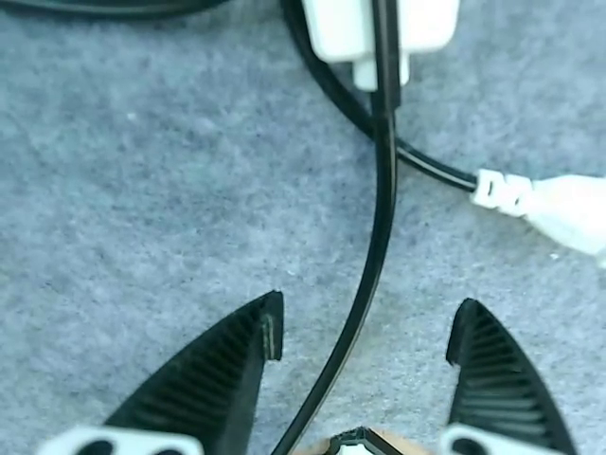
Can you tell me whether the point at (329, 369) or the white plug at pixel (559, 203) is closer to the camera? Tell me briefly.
The white plug at pixel (559, 203) is closest.
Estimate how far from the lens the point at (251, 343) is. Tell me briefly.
Roughly 10.4 cm from the viewpoint.
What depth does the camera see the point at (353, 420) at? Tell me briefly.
Roughly 18.5 cm from the viewpoint.
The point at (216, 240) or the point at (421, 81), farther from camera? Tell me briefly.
Farther: the point at (216, 240)
